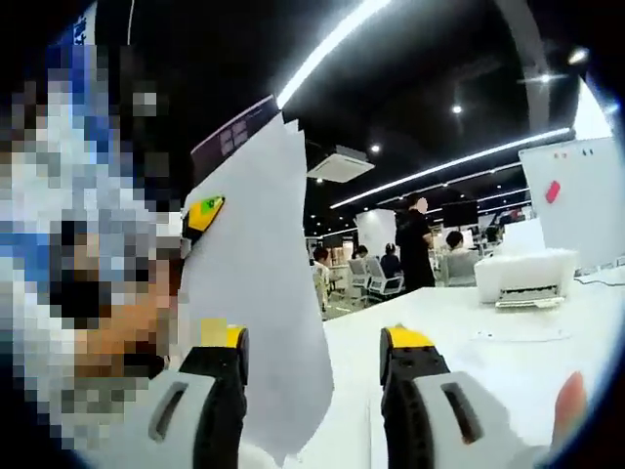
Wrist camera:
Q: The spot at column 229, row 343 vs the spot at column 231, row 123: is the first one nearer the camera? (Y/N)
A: Y
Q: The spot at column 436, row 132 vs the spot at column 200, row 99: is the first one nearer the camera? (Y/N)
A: N
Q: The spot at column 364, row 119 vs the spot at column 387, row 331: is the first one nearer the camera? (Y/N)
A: N
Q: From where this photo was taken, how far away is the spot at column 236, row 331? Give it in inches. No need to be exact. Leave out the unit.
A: 4
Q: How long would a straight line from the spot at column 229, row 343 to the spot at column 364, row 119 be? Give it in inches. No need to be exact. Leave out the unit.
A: 124
